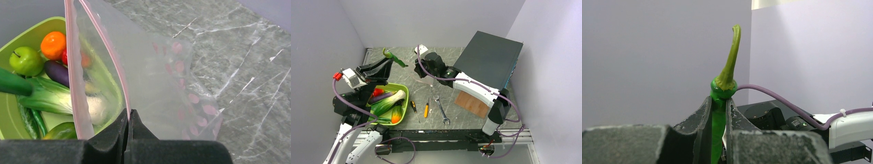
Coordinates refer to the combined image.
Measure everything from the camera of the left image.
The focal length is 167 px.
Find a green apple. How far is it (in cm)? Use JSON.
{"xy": [26, 60], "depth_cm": 43.9}
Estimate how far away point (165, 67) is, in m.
0.449
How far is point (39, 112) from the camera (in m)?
0.449
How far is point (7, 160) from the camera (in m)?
0.031
